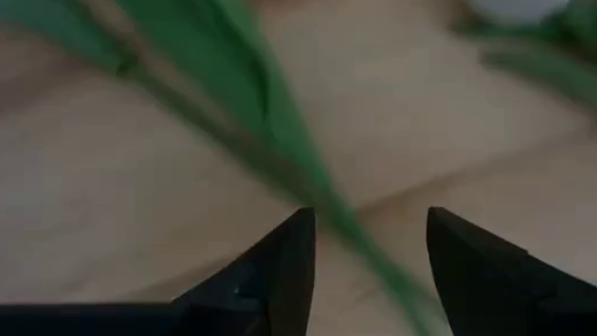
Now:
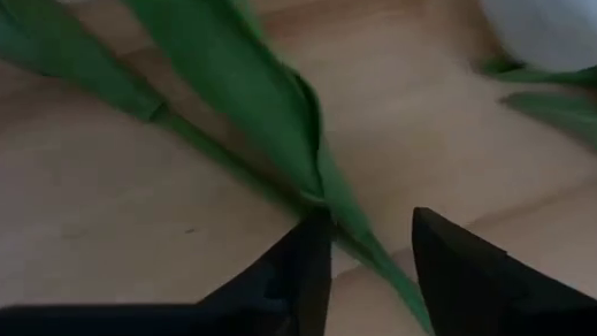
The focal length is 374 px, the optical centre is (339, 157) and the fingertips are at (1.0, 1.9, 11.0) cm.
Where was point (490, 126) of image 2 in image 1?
[470, 85]
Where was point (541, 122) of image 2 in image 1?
[519, 80]
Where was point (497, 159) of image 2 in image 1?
[478, 115]
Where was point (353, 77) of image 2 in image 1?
[336, 45]
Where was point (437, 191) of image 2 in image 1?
[419, 148]
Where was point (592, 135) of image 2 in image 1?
[566, 88]
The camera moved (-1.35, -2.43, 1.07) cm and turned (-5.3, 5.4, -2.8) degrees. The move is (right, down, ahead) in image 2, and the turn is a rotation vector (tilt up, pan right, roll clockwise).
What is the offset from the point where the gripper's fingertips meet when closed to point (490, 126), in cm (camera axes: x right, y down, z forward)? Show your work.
Same point in image 1: (470, 85)
Lens distortion: small
Corrected for the turn = (470, 85) rotated by (5.3, -5.4, 2.8) degrees = (438, 57)
Disparity in y = 57 - 126 = -69 px
Pixels from centre = 57 - 157 = -100 px
Depth = (focal length * move down - pixels from centre * move ahead) / disparity = (374 * (-2.43) - (-100) * 1.07) / (-69) = (-908.82 - (-107)) / (-69) = -801.82 / (-69) = 11.6 cm
Right of the camera = (x - centre x) * depth / focal length = (490 - 339) * 11.6 / 374 = 4.7 cm
Down from the camera = (y - centre y) * depth / focal length = (126 - 157) * 11.6 / 374 = -1.0 cm
Offset = (right, down, depth) - fingertips = (4.7, -1.0, 11.6) - (1.0, 1.9, 11.0) = (3.7, -2.9, 0.6) cm
Between the fingers? no
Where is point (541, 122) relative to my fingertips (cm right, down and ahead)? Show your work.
Same point in image 1: (519, 80)
Lens distortion: small
Corrected for the turn = (519, 80) rotated by (5.3, -5.4, 2.8) degrees = (485, 55)
Disparity in y = 55 - 122 = -67 px
Pixels from centre = 55 - 157 = -102 px
Depth = (focal length * move down - pixels from centre * move ahead) / disparity = (374 * (-2.43) - (-102) * 1.07) / (-67) = (-908.82 - (-109.14)) / (-67) = -799.68 / (-67) = 11.9 cm
Right of the camera = (x - centre x) * depth / focal length = (541 - 339) * 11.9 / 374 = 6.4 cm
Down from the camera = (y - centre y) * depth / focal length = (122 - 157) * 11.9 / 374 = -1.1 cm
Offset = (right, down, depth) - fingertips = (6.4, -1.1, 11.9) - (1.0, 1.9, 11.0) = (5.4, -3.0, 0.9) cm
Between the fingers? no
